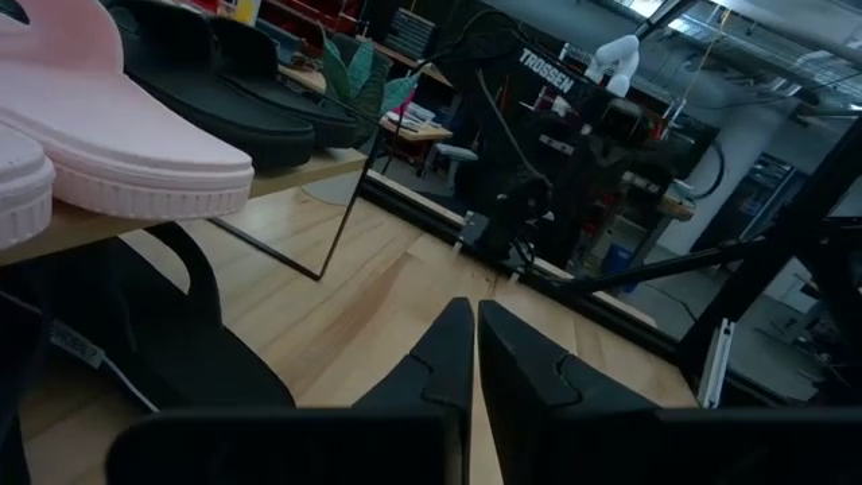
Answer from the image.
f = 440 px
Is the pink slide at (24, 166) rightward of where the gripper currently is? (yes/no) No.
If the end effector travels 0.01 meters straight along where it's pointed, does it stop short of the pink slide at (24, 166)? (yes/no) Yes.
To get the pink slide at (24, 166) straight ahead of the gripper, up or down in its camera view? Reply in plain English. Needs to go up.
